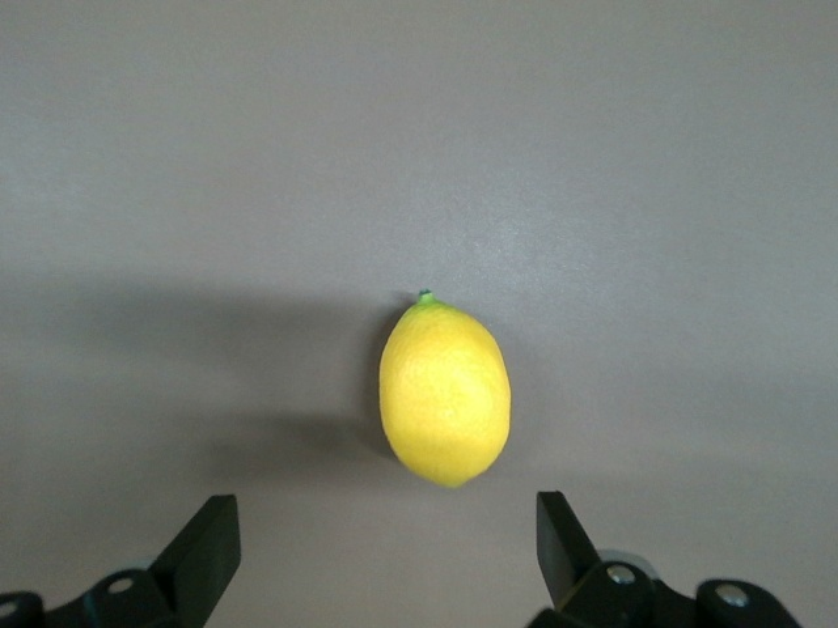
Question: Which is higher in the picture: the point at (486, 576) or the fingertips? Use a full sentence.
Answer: In the picture, the fingertips appear higher than the point at (486, 576).

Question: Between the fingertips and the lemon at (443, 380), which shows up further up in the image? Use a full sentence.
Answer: In the image, the lemon at (443, 380) appears further up.

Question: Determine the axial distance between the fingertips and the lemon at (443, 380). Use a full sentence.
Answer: Along where the gripper points, the separation between its tips and the lemon at (443, 380) is 0.05 meters.

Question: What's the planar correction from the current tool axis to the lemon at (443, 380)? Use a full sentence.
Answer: The in-plane displacement from the gripper axis to the lemon at (443, 380) amounts to 0.02 meters right and 0.03 meters up.

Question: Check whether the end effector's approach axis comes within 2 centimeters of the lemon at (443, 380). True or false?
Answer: False.

